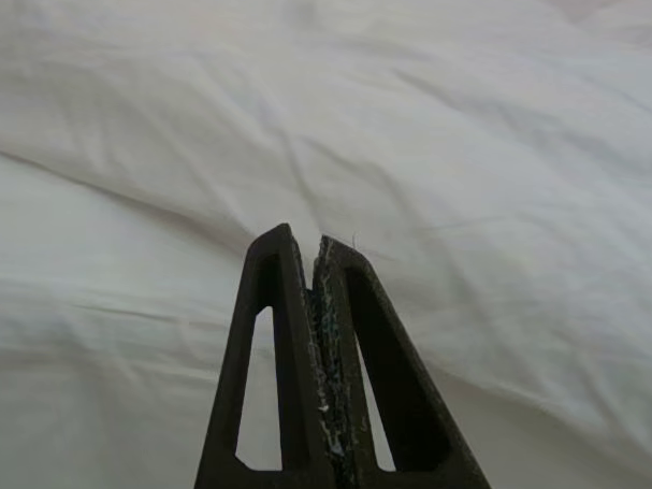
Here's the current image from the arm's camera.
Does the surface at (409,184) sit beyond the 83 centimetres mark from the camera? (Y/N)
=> N
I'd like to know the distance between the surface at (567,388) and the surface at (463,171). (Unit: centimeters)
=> ~12.8 centimetres
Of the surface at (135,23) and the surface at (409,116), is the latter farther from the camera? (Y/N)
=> N
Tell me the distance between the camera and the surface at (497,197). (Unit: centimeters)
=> ~38.4 centimetres
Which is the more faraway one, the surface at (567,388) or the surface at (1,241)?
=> the surface at (1,241)
